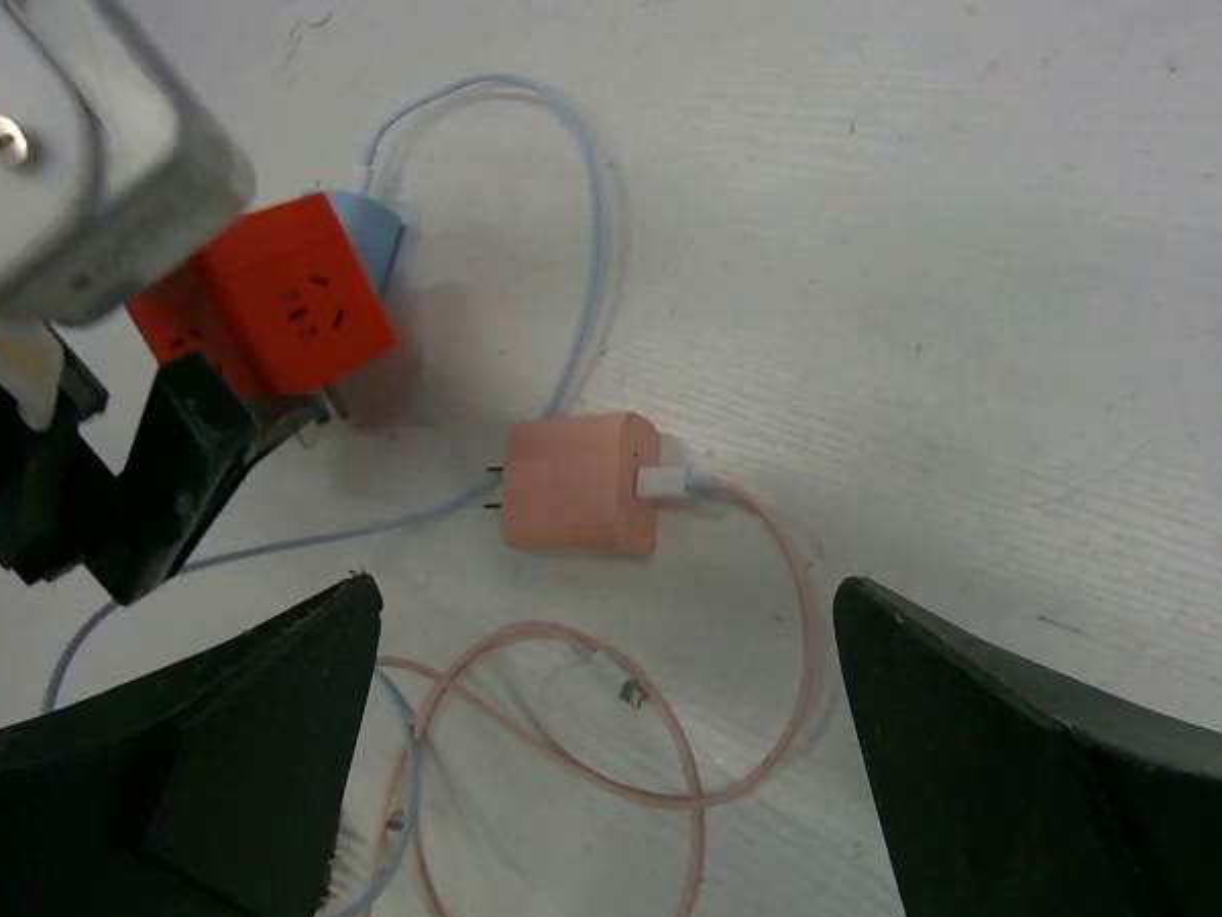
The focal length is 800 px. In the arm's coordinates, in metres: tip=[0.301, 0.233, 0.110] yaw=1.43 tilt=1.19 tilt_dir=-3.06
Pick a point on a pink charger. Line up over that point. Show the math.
Pink charger: at (581, 486)
Where the gripper would land: (772, 637)
Gap right in the image ≈ -0.047 m
Gap up in the image ≈ 0.045 m
Image right, in the arm's axes = (cos(yaw), sin(yaw)) = (cos(1.43), sin(1.43)) = (0.140, 0.990)
Image up, in the arm's axes = (-sin(yaw), cos(yaw)) = (-0.990, 0.140)
Move = gap right · image right + gap up · image up = -0.047 · (0.140, 0.990) + 0.045 · (-0.990, 0.140) = (-0.051, -0.040) m
Goal = tip + move = (0.301, 0.233) + (-0.051, -0.040) = (0.250, 0.193) m
Distance to move = √((-0.051)² + (-0.040)²) = 0.065 m
Already lined up (within 0.02 m)? 0.065 ≥ 0.02, so no
